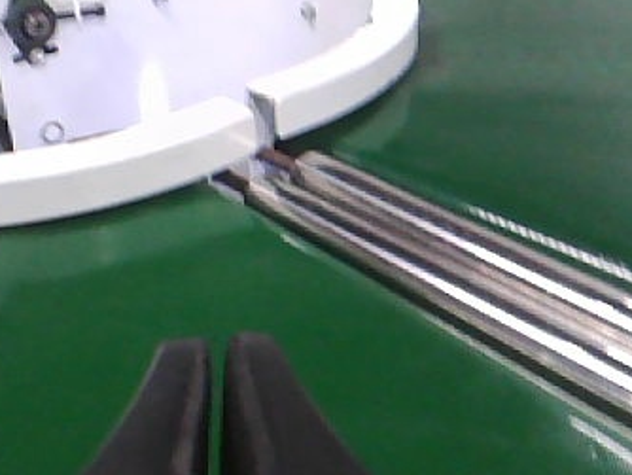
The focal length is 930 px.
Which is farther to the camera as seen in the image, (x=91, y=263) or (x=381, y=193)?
(x=381, y=193)

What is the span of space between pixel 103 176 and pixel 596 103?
370 millimetres

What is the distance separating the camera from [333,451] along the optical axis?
0.090 m

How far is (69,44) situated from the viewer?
1083mm

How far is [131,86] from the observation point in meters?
1.126

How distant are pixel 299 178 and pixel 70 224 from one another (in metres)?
0.157

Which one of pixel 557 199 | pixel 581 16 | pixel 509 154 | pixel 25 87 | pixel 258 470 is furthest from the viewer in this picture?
pixel 25 87

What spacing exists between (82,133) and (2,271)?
2.106ft

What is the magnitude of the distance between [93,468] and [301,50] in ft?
3.192

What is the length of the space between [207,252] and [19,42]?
0.618 m

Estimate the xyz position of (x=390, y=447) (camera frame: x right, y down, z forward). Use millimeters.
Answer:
(31, 89, 412)

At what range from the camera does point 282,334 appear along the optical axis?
0.483 meters

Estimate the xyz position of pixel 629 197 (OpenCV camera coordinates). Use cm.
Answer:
(18.7, -2.5, 59.0)

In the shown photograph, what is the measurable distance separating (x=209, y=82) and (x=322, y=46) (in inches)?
6.97

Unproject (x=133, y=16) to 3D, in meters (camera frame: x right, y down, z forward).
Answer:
(-0.217, -0.265, 1.090)

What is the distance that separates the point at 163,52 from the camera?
3.633 feet

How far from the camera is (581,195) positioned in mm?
596

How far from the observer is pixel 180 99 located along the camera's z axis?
112.9 cm

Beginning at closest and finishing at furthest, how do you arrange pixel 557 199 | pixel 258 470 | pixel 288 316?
pixel 258 470, pixel 288 316, pixel 557 199

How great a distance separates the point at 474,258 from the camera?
53.9 centimetres

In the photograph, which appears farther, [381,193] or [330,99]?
[330,99]

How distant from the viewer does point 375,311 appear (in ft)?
1.627
